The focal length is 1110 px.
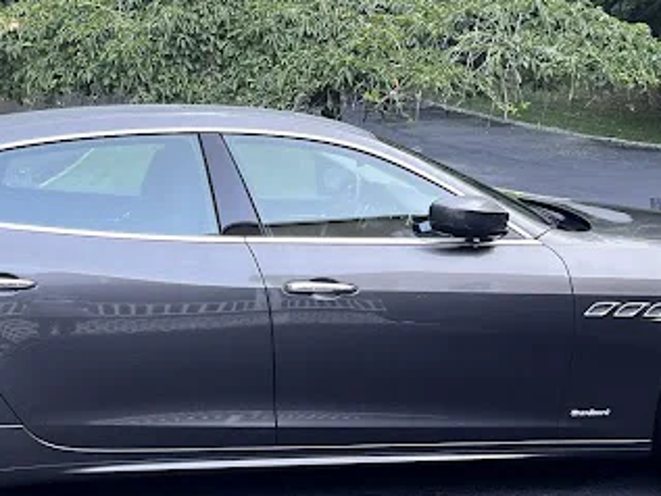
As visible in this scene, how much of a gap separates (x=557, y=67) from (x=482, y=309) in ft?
18.8

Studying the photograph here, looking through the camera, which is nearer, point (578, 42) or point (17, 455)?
point (17, 455)

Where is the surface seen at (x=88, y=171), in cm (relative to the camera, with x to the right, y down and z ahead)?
(-85, -27, 383)

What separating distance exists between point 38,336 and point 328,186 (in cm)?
116

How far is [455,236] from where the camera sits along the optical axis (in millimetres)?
3917

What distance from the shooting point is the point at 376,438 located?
3.92 m

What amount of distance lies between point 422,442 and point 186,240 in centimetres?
110

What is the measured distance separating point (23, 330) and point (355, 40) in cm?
588

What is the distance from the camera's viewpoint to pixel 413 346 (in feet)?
12.6

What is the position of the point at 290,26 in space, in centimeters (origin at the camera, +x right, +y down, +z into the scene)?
(-34, -187, 934)

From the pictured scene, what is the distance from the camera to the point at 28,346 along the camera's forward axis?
11.8 ft

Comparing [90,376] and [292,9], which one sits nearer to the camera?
[90,376]

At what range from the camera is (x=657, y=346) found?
4058mm

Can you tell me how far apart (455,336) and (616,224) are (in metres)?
0.96

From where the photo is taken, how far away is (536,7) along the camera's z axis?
9.66 metres

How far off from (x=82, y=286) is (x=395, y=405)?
45.7 inches

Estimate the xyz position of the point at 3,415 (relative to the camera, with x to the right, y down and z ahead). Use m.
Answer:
(-1.10, 0.57, 3.62)

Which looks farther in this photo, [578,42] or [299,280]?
[578,42]

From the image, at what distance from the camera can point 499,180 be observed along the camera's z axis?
60.1 ft

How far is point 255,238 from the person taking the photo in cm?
381

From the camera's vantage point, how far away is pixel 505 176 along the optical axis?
19.1 meters
